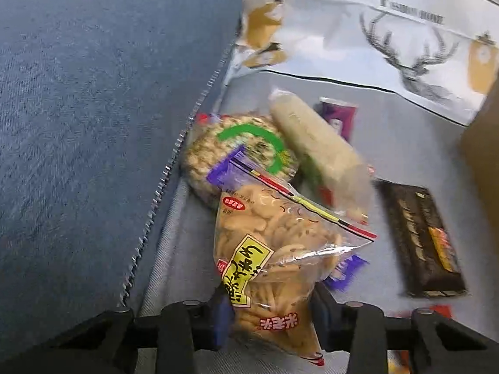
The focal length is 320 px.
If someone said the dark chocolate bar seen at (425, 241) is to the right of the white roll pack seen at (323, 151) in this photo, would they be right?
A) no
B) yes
B

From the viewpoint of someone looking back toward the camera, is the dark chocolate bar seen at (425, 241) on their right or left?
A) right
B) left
B

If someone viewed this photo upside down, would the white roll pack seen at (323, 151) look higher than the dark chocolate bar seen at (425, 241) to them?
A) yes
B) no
B

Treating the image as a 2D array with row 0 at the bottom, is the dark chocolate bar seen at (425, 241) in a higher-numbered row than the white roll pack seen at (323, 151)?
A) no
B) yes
A

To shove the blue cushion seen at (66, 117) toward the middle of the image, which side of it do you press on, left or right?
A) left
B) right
A

